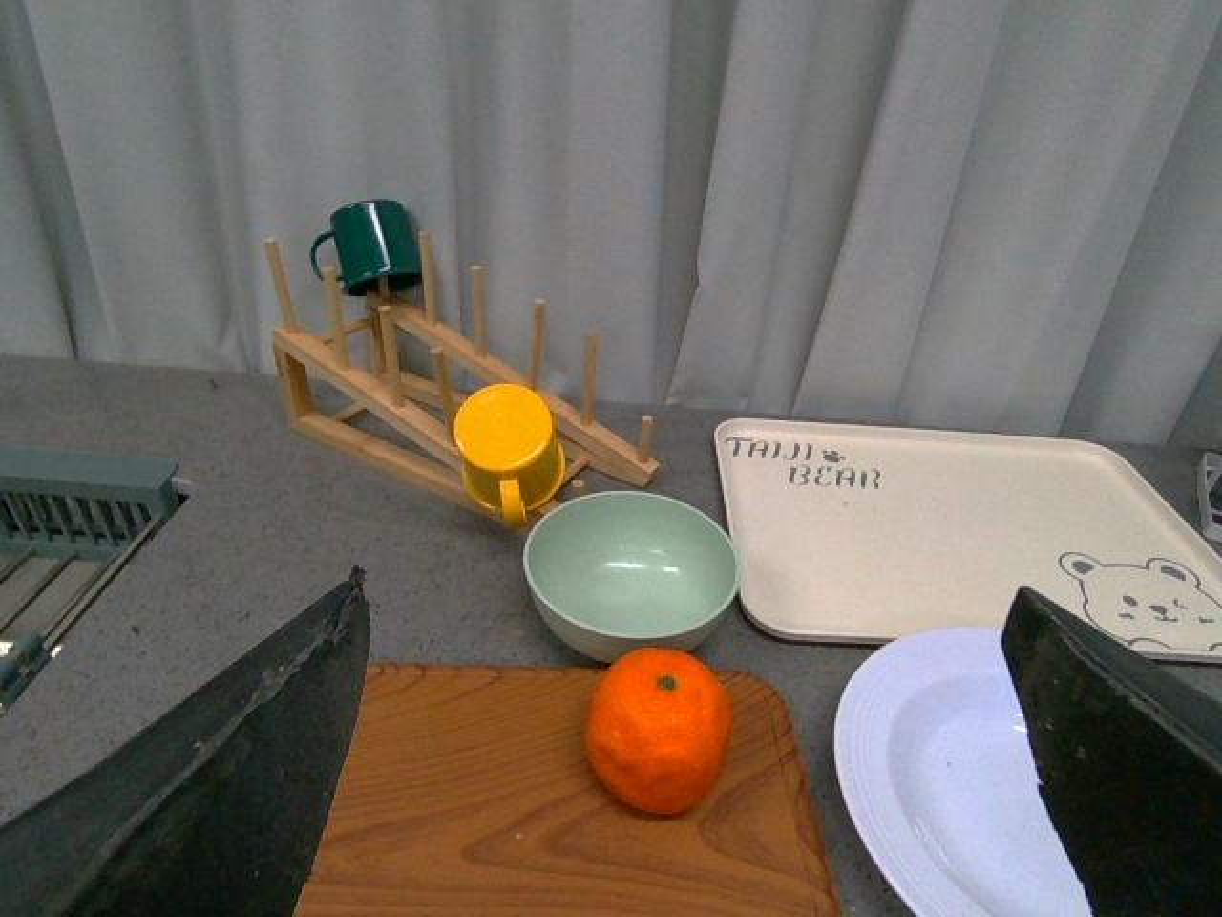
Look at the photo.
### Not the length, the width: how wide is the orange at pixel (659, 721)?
Approx. 67 mm.

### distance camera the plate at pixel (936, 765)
Approx. 421 mm.

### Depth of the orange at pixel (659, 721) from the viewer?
Approx. 354 mm.

